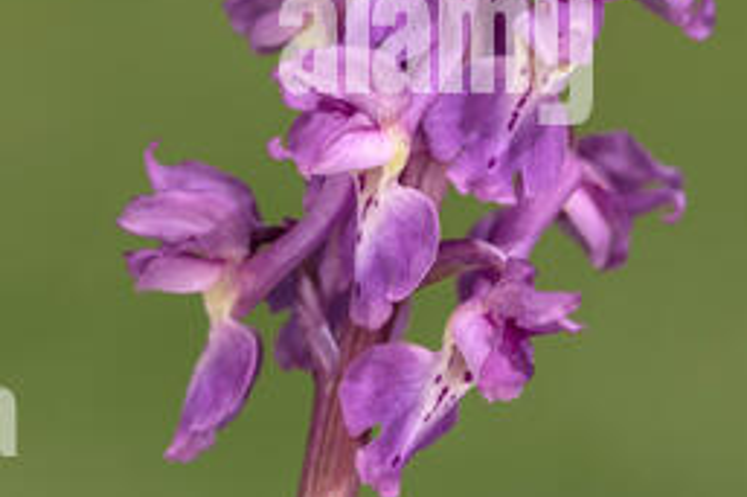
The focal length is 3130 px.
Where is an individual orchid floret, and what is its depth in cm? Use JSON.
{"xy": [207, 268], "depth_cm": 22.4}
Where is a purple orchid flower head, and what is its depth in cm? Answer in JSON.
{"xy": [460, 21], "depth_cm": 21.4}
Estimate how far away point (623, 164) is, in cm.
23.8
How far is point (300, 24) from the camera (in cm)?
22.6
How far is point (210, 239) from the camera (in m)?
0.223
